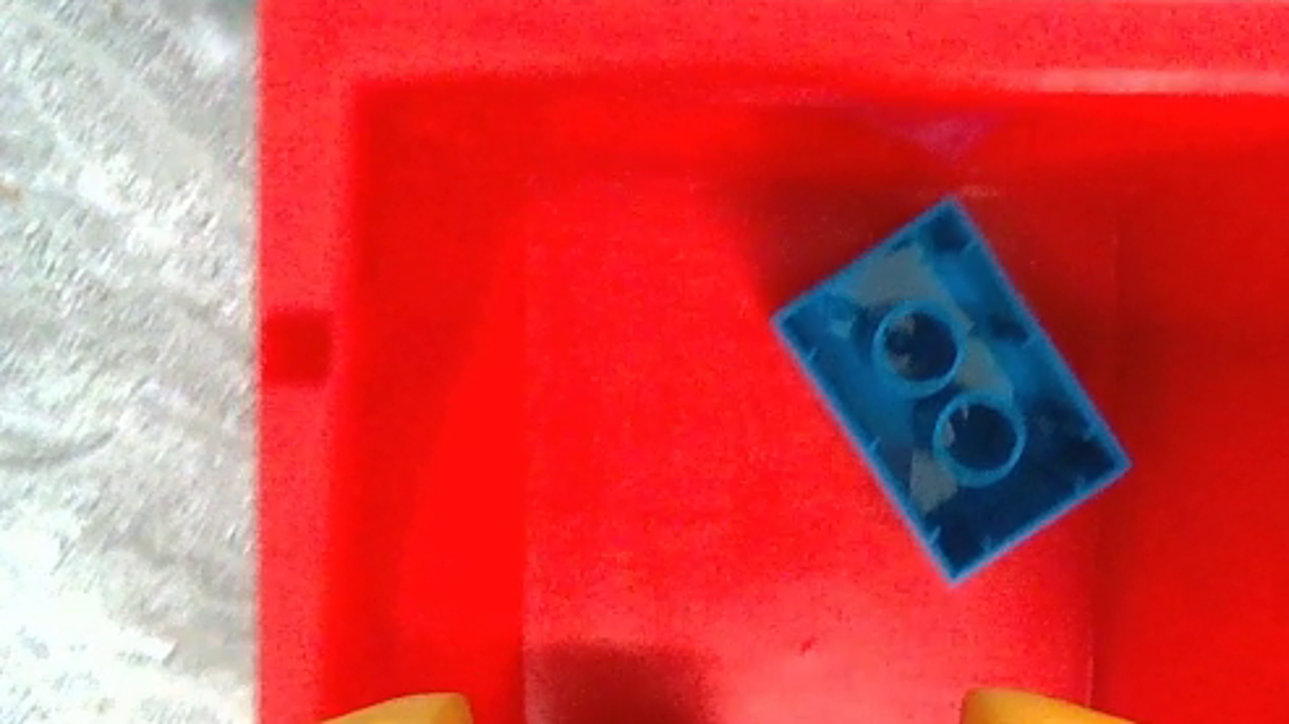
What gripper opening do I need for the blue lego at (937, 369)? (in centimeters) Return JSON.
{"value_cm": 3.1}

How far from the camera would you say the red tray at (566, 495) is? (in centimeters) Return JSON.
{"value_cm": 17.3}

how long is the blue lego at (937, 369) actually, not in the image
(in centimeters) Return JSON.
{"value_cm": 4.8}

